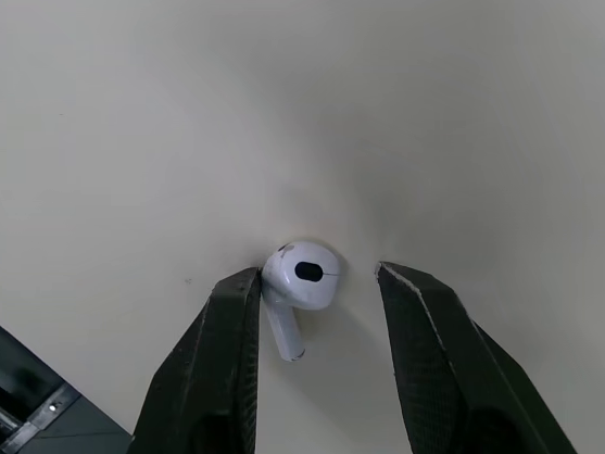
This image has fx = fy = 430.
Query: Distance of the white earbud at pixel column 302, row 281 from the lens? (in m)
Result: 0.099 meters.
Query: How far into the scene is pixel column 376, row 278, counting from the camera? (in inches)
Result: 4.4 inches.
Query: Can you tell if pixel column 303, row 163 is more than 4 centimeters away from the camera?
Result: yes
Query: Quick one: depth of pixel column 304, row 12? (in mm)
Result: 95 millimeters from the camera.
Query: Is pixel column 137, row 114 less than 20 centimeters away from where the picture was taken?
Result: yes
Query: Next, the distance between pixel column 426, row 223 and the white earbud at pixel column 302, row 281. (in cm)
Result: Roughly 3.6 centimeters.
